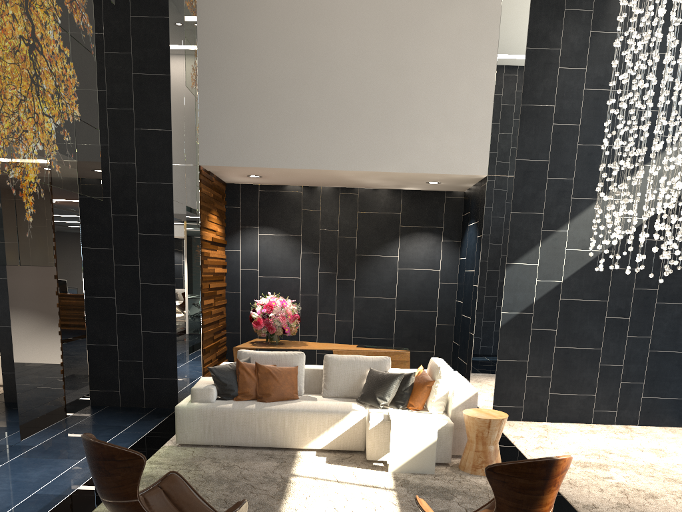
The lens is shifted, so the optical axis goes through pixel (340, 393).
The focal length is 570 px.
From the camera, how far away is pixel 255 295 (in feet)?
26.1

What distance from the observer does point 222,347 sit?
7.89 m

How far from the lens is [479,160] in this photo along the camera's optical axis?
6346 mm

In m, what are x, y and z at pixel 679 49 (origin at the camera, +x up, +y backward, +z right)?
(3.65, -6.09, 3.58)

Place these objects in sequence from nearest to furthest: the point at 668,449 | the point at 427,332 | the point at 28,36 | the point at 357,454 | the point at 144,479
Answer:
the point at 28,36 < the point at 144,479 < the point at 357,454 < the point at 668,449 < the point at 427,332

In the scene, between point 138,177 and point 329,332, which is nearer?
point 138,177

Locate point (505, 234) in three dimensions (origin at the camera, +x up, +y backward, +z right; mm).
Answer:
(1807, -6502, 1859)

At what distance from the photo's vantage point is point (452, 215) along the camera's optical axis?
7.71 metres

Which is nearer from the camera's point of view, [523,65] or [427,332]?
[523,65]

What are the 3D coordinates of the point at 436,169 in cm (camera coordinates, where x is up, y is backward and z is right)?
(249, -637, 106)

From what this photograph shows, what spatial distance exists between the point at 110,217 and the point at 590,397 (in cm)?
599

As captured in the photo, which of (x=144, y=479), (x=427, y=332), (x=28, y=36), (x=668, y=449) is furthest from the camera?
(x=427, y=332)

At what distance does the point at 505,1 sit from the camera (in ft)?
19.7

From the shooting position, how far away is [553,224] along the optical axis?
647 centimetres

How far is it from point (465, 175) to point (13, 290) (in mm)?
7504

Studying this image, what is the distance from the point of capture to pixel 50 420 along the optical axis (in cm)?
627

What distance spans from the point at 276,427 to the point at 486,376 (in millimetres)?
2790

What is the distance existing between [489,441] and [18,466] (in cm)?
401

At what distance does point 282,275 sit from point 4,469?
435 cm

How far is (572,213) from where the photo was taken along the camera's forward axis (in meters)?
6.44

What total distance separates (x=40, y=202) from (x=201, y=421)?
2269mm

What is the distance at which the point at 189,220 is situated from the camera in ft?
21.4

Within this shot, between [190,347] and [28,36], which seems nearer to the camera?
[28,36]
